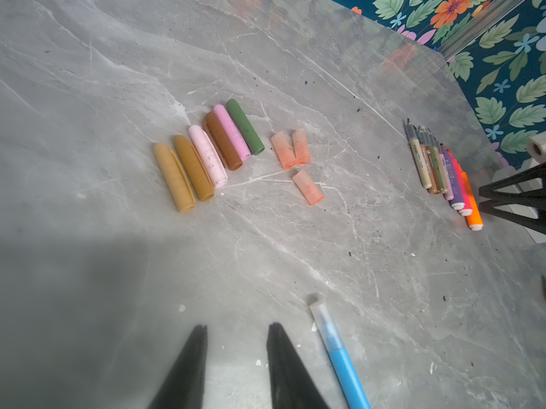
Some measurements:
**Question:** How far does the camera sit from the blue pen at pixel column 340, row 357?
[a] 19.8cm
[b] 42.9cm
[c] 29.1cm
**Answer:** a

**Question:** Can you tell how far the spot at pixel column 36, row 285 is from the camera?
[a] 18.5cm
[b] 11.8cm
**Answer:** b

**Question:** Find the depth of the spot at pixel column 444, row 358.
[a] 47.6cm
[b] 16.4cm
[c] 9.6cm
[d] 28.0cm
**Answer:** d

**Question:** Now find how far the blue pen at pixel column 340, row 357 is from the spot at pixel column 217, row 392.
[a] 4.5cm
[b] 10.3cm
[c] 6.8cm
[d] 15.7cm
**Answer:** b

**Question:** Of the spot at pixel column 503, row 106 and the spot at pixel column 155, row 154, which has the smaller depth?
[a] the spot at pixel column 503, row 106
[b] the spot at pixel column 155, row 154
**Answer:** b

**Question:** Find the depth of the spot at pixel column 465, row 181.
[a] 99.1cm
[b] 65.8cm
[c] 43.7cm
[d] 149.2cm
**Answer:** c

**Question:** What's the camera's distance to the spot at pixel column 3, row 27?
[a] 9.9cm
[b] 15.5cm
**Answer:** b

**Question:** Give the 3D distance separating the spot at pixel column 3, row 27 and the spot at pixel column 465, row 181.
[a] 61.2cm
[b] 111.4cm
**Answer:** a

